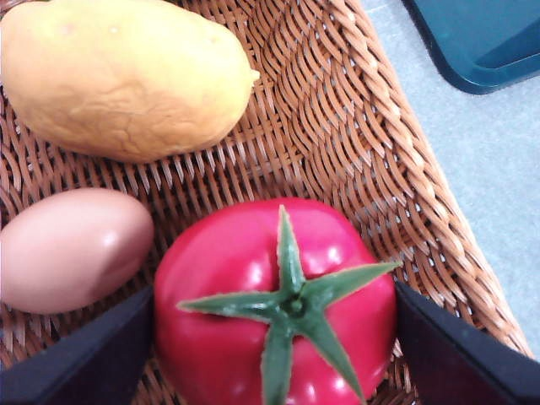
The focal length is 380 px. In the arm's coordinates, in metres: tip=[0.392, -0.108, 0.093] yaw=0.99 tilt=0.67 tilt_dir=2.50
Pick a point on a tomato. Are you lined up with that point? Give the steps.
Tomato: pixel (274, 308)
Where the gripper would land, going straight down: (279, 294)
Error right in the image ≈ -0.003 m
Error up in the image ≈ -0.005 m
Image right, in the arm's axes = (cos(yaw), sin(yaw)) = (cos(0.99), sin(0.99)) = (0.549, 0.836)
Image up, in the arm's axes = (-sin(yaw), cos(yaw)) = (-0.836, 0.549)
Move = error right * image right + error up * image up = -0.003 * (0.549, 0.836) + (-0.005) * (-0.836, 0.549) = (0.003, -0.005) m
Target = tip + move = (0.392, -0.108) + (0.003, -0.005) = (0.395, -0.113) m
Length of the move = sqrt(0.003^2 + (-0.005)^2) = 0.006 m
Lined up (within 0.02 m)? 0.006 < 0.02, so yes
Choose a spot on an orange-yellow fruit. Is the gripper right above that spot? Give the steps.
Orange-yellow fruit: pixel (126, 76)
Where the gripper would land, going straight down: (279, 294)
Error right in the image ≈ -0.053 m
Error up in the image ≈ 0.073 m
Image right, in the arm's axes = (cos(yaw), sin(yaw)) = (cos(0.99), sin(0.99)) = (0.549, 0.836)
Image up, in the arm's axes = (-sin(yaw), cos(yaw)) = (-0.836, 0.549)
Move = error right * image right + error up * image up = -0.053 * (0.549, 0.836) + 0.073 * (-0.836, 0.549) = (-0.090, -0.004) m
Target = tip + move = (0.392, -0.108) + (-0.090, -0.004) = (0.302, -0.112) m
Length of the move = sqrt((-0.090)^2 + (-0.004)^2) = 0.090 m
Lined up (within 0.02 m)? 0.090 >= 0.02, so no
